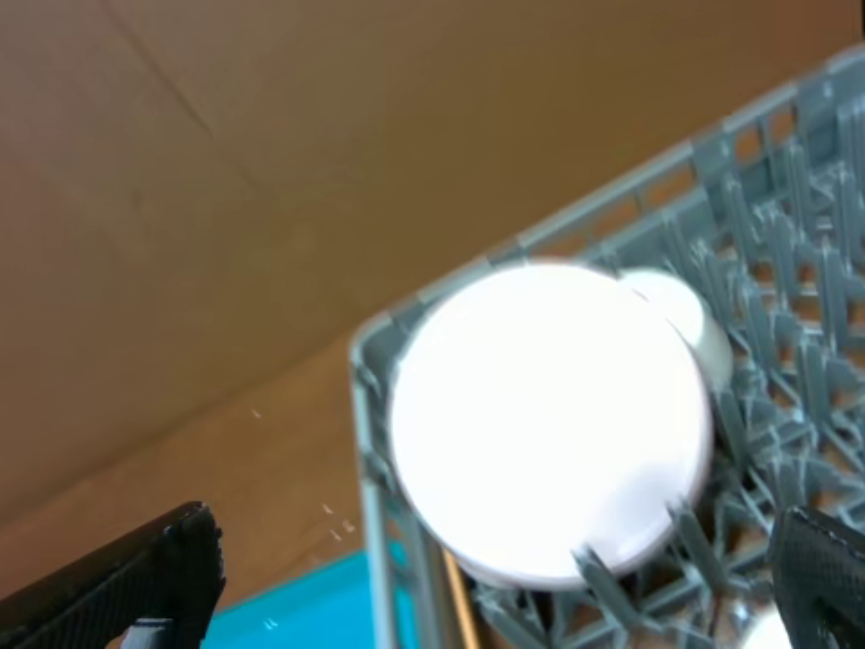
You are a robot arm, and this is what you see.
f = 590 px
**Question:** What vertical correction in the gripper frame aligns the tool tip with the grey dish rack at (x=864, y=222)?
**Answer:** down by 4.1 cm

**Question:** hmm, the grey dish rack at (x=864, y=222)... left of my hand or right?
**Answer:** right

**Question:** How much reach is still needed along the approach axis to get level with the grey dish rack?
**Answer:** ~35.6 cm

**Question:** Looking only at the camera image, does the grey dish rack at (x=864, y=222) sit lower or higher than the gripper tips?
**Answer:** higher

